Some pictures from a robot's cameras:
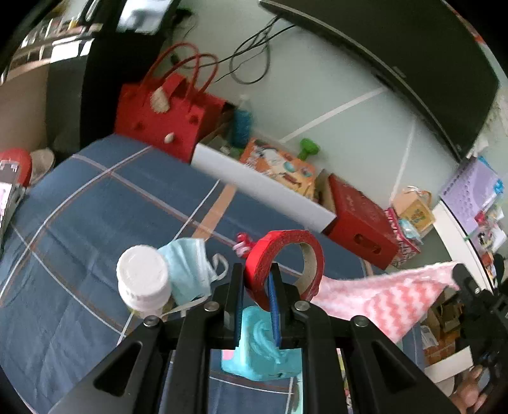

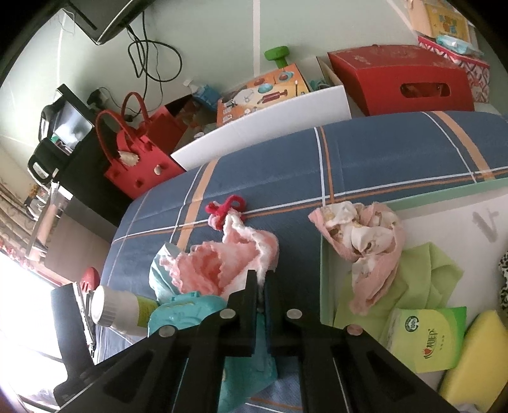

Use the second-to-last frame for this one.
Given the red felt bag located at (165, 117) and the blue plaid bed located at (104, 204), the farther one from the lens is the red felt bag.
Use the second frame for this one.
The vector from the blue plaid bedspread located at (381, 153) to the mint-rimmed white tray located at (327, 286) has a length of 176 millimeters.
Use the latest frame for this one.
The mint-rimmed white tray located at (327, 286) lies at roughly 141 millimeters from the camera.
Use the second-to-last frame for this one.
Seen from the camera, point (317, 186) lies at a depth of 712 millimeters.
